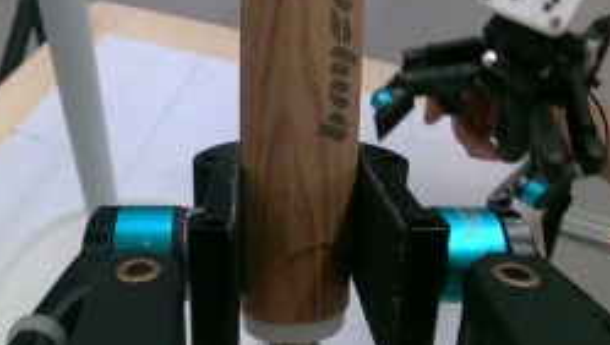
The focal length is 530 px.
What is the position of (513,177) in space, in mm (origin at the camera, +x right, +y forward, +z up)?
(129, 349, -3)

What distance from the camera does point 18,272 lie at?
1.263 feet

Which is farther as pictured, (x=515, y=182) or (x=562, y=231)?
(x=562, y=231)

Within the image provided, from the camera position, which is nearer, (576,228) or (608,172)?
(608,172)

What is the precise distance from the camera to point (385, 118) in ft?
1.282

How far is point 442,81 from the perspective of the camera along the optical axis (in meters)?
0.397

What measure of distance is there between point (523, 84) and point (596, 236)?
114.5cm

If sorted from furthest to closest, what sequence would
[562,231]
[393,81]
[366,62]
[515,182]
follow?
[562,231] > [366,62] > [393,81] > [515,182]

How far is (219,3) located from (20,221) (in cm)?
157.6

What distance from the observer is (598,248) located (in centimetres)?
134.7

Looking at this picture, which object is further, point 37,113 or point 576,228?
point 576,228

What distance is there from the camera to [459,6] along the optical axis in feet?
6.823

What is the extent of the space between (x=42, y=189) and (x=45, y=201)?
16 mm

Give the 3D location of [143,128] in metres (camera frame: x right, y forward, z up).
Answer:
(-0.166, 0.528, 0.045)

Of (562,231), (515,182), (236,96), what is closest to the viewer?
(515,182)

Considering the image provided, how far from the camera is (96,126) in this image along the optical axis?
246mm

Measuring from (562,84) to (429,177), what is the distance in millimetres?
197

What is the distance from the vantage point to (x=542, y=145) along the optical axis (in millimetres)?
349

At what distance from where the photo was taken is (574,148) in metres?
0.353

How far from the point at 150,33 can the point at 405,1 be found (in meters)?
1.577

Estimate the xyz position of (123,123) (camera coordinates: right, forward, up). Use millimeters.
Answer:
(-186, 527, 50)

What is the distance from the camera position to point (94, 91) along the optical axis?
9.08 inches

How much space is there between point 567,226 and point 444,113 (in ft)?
3.548
